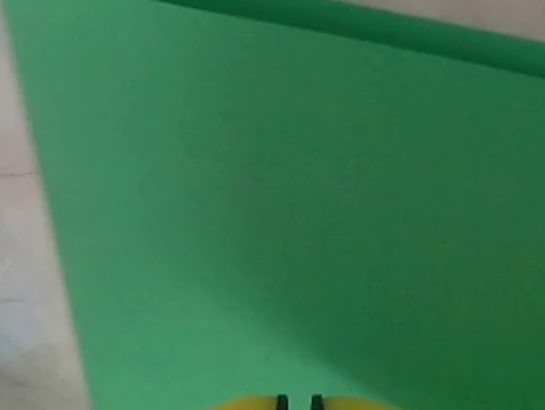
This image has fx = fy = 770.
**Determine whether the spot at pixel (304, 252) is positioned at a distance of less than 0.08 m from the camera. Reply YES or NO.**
NO

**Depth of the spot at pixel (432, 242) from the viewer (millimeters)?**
84 mm

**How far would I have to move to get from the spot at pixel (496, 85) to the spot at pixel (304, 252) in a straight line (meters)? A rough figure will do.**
0.04 m

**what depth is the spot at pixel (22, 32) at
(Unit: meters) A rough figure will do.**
0.11 m

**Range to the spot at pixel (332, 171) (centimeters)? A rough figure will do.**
9 cm

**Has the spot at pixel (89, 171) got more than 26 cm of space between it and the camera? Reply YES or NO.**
NO

